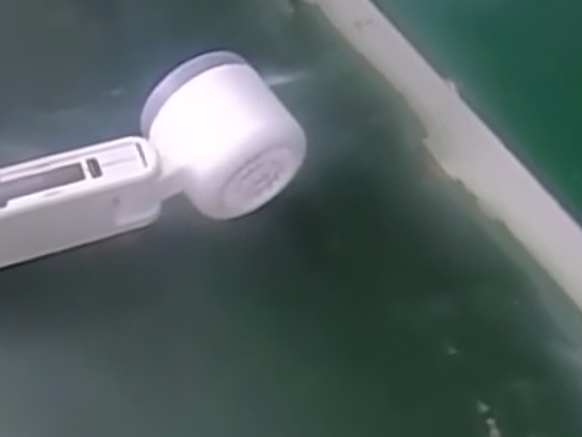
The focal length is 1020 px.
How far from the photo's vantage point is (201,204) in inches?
17.37

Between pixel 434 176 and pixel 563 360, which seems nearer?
pixel 563 360

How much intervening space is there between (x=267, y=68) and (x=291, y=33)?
0.108 feet

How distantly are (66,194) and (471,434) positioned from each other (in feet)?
0.605

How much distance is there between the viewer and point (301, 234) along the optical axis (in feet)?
1.504

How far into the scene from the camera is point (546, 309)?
0.431 m

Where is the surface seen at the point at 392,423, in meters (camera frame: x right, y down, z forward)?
(0.039, 0.079, 0.392)

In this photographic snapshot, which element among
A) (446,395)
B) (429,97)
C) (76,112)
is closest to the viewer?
(446,395)

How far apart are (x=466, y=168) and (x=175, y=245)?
0.492 feet

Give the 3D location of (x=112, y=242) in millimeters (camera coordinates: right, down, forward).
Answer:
(-79, 11, 451)

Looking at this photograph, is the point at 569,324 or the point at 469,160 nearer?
the point at 569,324

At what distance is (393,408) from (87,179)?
15.2 cm

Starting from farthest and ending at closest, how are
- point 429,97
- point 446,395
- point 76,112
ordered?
point 429,97, point 76,112, point 446,395

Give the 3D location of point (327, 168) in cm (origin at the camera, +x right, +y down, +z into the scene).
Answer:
(1.8, -2.4, 49.4)

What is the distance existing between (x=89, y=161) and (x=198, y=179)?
46 millimetres

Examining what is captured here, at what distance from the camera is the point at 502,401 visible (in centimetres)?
40.3

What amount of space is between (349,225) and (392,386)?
8.9cm

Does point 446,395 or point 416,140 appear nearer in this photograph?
point 446,395

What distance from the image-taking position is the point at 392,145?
0.494 meters

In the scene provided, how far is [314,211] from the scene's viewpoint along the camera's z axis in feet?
1.538

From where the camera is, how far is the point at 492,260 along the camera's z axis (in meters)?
0.448

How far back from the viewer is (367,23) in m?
0.575

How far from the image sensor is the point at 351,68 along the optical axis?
534mm
